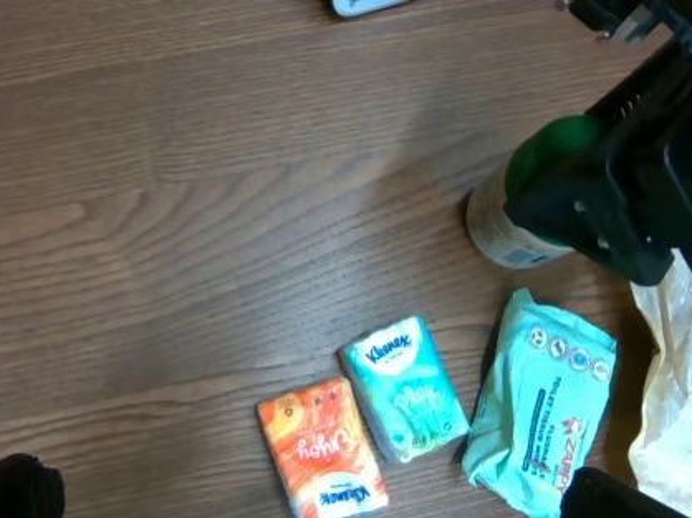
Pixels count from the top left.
Prompt: Jaw opening for the teal wipes pack at <543, 396> in cm? Reply in plain English.
Response: The true width of the teal wipes pack at <543, 396> is 6.9cm.

Prompt: how wide would u say the teal tissue pack at <393, 363> is
Report lengths in cm. Reply in plain English.
Response: To grasp the teal tissue pack at <393, 363>, the gripper must open about 5.0cm.

Prompt: Estimate the camera's range to the teal tissue pack at <393, 363>. Report lengths in cm. Reply in plain English.
Response: The distance from the camera to the teal tissue pack at <393, 363> is 30.3cm.

Prompt: Which object is physically larger, the teal tissue pack at <393, 363> or the teal wipes pack at <543, 396>? Reply in plain English.
Response: By real-world size, the winner out of the teal wipes pack at <543, 396> and the teal tissue pack at <393, 363> is the teal wipes pack.

Prompt: What's the distance to the teal wipes pack at <543, 396> from the camera position in cm? Reply in plain English.
Response: The camera is separated from the teal wipes pack at <543, 396> by 31.4cm.

Prompt: If I'm looking through this camera, how far away is the orange tissue pack at <312, 421> in cm? Reply in plain English.
Response: The z-distance from the camera to the orange tissue pack at <312, 421> is 29.3cm.

